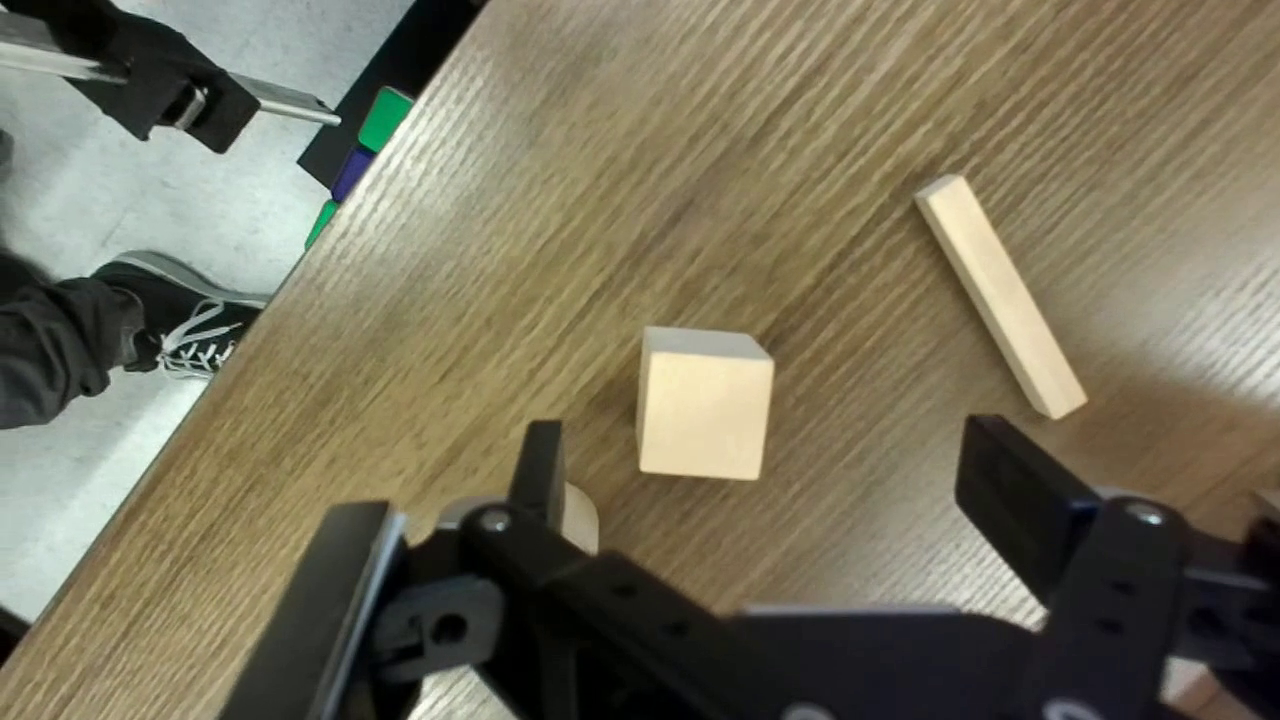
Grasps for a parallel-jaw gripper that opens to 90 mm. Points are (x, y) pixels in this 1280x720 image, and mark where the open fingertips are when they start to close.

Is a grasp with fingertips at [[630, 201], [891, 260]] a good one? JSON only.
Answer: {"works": false, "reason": "misses"}

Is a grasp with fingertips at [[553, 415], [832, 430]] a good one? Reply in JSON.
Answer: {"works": true}

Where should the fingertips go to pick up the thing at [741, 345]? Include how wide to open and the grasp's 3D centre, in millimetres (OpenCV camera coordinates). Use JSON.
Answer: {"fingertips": [[600, 384], [792, 393]], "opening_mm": 52, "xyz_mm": [15, 7, 198]}

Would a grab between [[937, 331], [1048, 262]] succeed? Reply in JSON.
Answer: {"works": true}

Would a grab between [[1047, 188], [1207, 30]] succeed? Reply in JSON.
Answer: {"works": false, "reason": "misses"}

